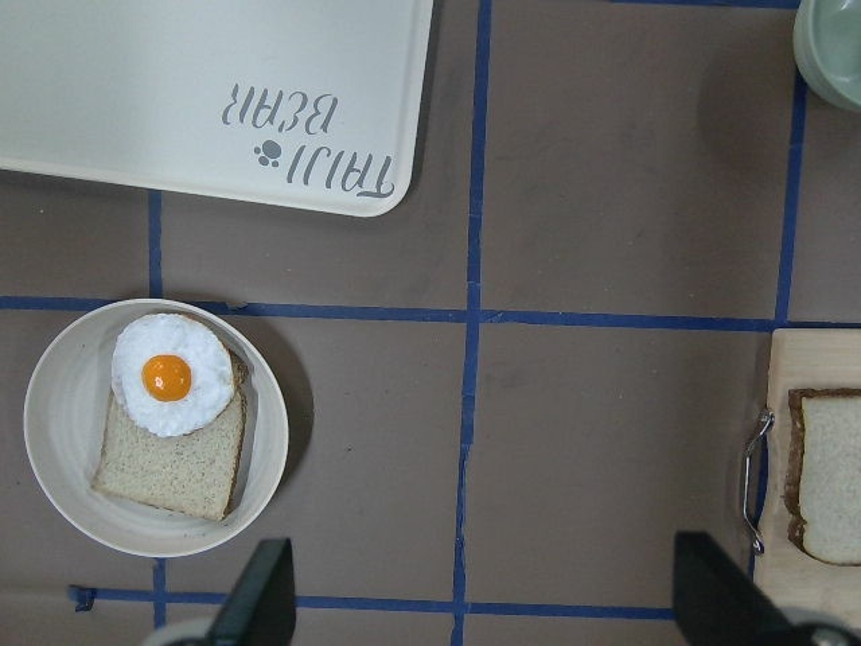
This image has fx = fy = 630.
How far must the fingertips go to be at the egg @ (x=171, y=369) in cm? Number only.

36.2

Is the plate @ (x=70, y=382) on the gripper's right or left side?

left

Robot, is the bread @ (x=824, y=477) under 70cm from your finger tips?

yes

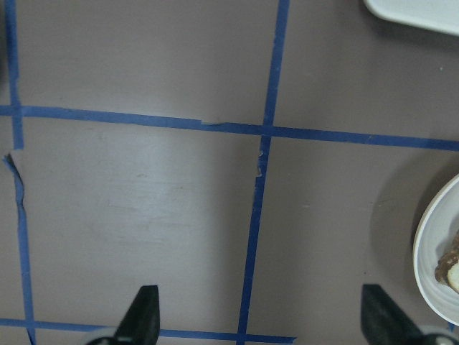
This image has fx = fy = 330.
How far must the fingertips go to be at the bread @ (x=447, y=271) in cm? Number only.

28.2

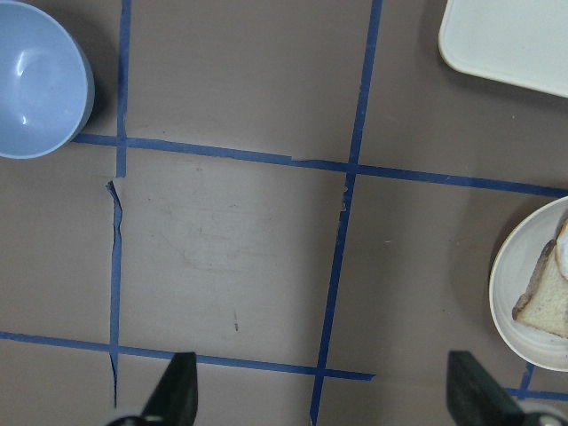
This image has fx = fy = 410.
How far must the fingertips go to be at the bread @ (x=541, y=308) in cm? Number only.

38.5

